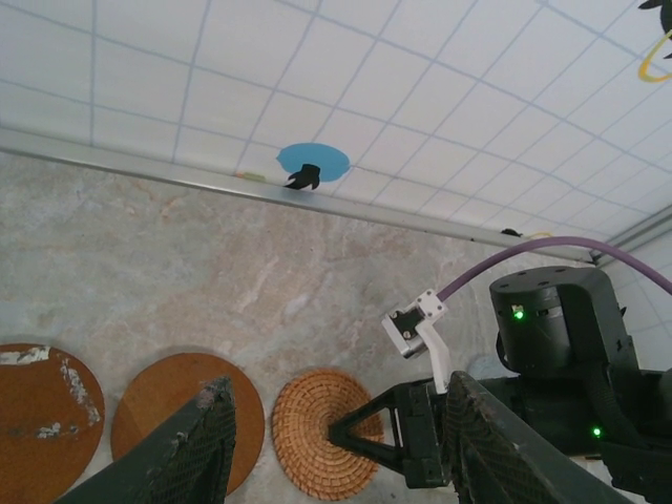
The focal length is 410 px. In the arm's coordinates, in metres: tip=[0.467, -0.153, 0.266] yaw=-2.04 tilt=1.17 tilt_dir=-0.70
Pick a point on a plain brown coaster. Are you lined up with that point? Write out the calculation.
Plain brown coaster: at (160, 391)
Going straight down, the gripper lands at: (164, 498)
Error right in the picture ≈ -0.020 m
Error up in the picture ≈ 0.068 m
Picture right, in the arm's axes = (cos(yaw), sin(yaw)) = (cos(-2.04), sin(-2.04)) = (-0.452, -0.892)
Picture up, in the arm's axes = (-sin(yaw), cos(yaw)) = (0.892, -0.452)
Move = error right × picture right + error up × picture up = -0.020 × (-0.452, -0.892) + 0.068 × (0.892, -0.452) = (0.070, -0.013) m
New position = tip + move = (0.467, -0.153) + (0.070, -0.013) = (0.537, -0.166) m
Distance to move = √(0.070² + (-0.013)²) = 0.071 m
Lined up (within 0.02 m)? 0.071 ≥ 0.02, so no
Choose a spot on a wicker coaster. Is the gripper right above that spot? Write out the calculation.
Wicker coaster: at (320, 396)
Going straight down, the gripper lands at: (164, 498)
Error right in the picture ≈ 0.114 m
Error up in the picture ≈ 0.085 m
Picture right, in the arm's axes = (cos(yaw), sin(yaw)) = (cos(-2.04), sin(-2.04)) = (-0.452, -0.892)
Picture up, in the arm's axes = (-sin(yaw), cos(yaw)) = (0.892, -0.452)
Move = error right × picture right + error up × picture up = 0.114 × (-0.452, -0.892) + 0.085 × (0.892, -0.452) = (0.024, -0.140) m
New position = tip + move = (0.467, -0.153) + (0.024, -0.140) = (0.491, -0.293) m
Distance to move = √(0.024² + (-0.140)²) = 0.142 m
Lined up (within 0.02 m)? 0.142 ≥ 0.02, so no
